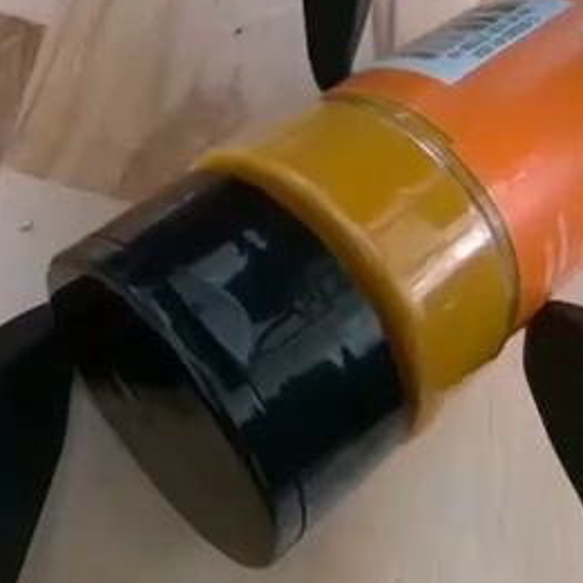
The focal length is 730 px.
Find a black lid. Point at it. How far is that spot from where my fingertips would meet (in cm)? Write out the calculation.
Where the fingertips would meet: at (303, 328), depth: about 11.0 cm
Black lid: at (213, 309), depth: about 6.9 cm
Ahead = object depth - fingertip depth = 6.9 - 11.0 = -4.1 cm
Right of the fingertips: about -1.2 cm
Down from the fingertips: about -0.9 cm
Distance = sqrt(ahead^2 + right^2 + down^2) = sqrt((-4.1)^2 + (-1.2)^2 + (-0.9)^2) = 4.4 cm
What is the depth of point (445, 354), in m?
0.077
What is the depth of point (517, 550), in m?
0.123
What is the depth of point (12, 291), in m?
0.116
